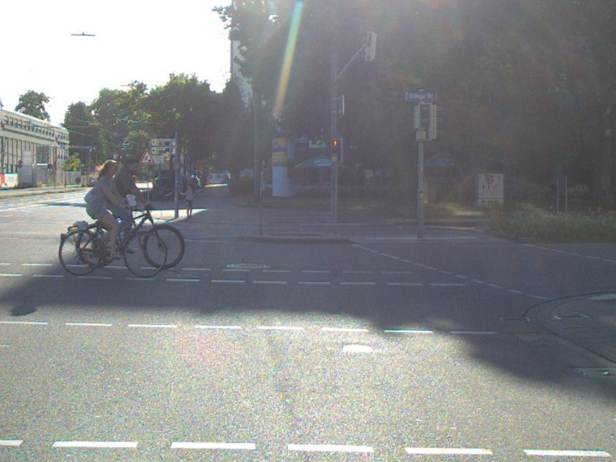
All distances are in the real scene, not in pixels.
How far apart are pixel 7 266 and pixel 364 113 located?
1133 inches

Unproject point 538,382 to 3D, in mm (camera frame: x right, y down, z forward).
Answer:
(1872, 1175, 8667)

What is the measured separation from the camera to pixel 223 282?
16055mm

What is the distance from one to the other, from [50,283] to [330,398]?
839 cm

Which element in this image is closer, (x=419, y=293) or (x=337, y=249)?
(x=419, y=293)

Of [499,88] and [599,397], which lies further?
[499,88]

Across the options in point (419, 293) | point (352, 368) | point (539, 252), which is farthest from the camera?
point (539, 252)

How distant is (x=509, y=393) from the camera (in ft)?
27.0

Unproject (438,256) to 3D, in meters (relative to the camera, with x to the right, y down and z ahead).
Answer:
(2.58, 0.48, 20.87)

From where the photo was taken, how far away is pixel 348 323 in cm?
1189

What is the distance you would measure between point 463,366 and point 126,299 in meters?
5.59

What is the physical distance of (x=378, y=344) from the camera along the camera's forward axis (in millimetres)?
10430

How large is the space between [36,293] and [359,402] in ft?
24.6

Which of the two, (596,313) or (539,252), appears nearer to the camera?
(596,313)

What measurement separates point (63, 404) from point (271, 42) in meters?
41.3

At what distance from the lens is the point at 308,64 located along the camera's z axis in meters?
45.9

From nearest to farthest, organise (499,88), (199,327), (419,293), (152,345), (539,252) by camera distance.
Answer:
(152,345), (199,327), (419,293), (539,252), (499,88)

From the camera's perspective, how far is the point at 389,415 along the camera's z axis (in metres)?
7.28

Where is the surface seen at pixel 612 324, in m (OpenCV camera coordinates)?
(3.37, 0.99, 11.83)

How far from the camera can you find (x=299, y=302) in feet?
45.1

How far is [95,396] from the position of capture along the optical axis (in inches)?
299

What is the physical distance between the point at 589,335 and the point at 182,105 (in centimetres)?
6554

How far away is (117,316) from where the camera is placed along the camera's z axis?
11764mm
